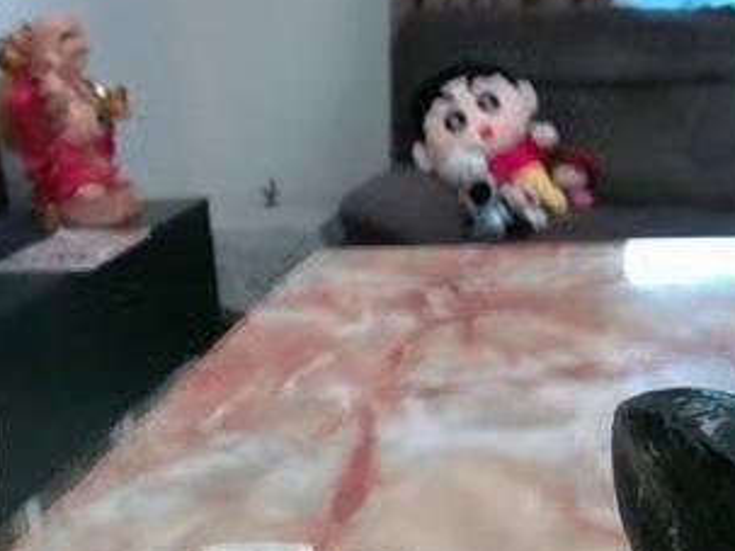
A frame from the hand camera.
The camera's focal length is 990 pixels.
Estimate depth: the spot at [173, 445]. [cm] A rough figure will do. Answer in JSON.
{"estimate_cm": 55}

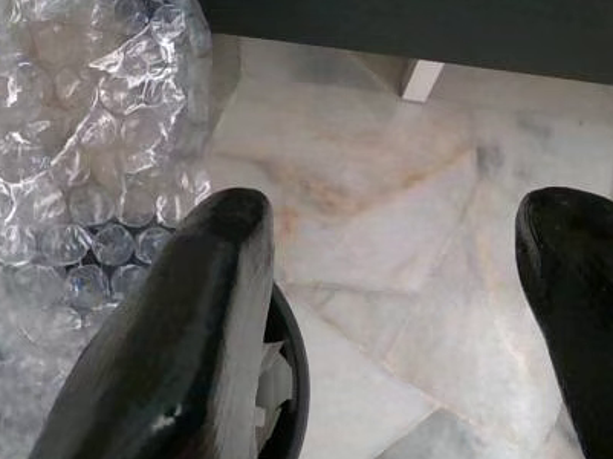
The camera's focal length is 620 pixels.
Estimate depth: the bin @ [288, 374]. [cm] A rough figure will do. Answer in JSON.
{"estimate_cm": 52}

